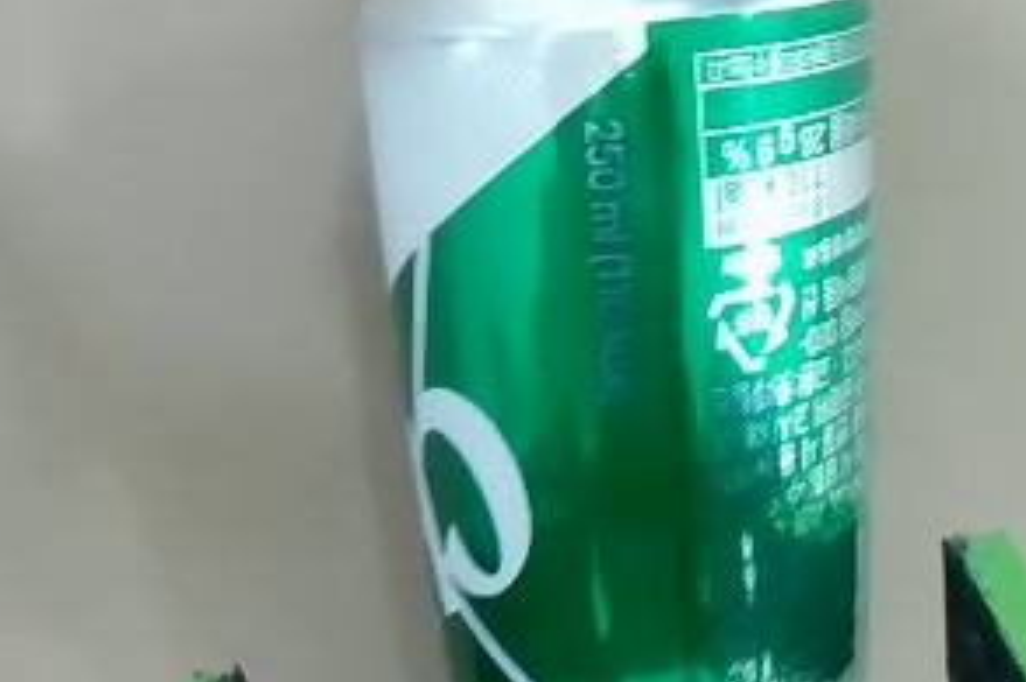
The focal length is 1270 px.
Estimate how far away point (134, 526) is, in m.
0.170
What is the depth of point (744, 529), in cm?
12.5
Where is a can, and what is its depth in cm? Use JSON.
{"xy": [614, 99], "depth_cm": 11.4}
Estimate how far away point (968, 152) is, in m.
0.167
